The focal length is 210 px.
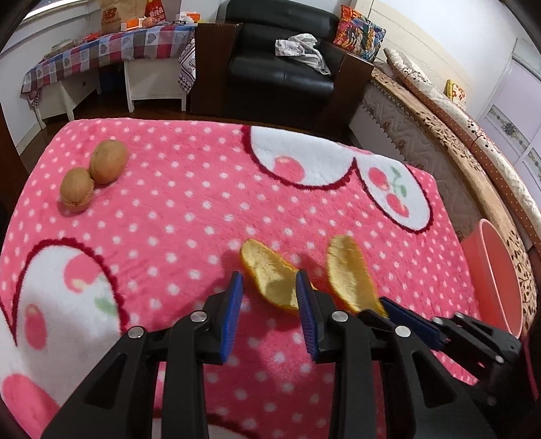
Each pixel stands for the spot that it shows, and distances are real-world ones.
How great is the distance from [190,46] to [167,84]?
0.897 feet

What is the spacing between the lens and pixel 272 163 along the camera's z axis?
0.19 metres

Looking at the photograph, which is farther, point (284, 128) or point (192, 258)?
point (284, 128)

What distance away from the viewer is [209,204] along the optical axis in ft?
0.50

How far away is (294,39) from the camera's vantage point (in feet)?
2.97

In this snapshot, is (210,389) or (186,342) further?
(210,389)

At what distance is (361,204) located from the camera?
0.635ft

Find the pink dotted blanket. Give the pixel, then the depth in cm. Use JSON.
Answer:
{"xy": [185, 208], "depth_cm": 14.5}

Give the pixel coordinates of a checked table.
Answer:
(105, 49)

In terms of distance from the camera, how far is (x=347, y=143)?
1.16 meters

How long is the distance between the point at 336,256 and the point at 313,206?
5.6 centimetres

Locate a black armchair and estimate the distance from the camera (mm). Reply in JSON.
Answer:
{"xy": [285, 66], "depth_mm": 864}

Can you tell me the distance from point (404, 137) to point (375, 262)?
83.3cm

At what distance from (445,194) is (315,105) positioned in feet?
2.54

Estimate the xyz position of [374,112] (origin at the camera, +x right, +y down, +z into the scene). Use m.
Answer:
(0.535, -0.553, 0.907)

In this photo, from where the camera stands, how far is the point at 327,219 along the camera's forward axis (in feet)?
0.57

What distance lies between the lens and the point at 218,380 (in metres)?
0.09

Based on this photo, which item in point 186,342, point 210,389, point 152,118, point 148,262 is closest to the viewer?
point 186,342

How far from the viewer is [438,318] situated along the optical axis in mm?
95

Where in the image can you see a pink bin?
[497,274]

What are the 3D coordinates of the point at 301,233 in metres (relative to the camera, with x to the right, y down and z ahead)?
(0.023, 0.010, 0.158)
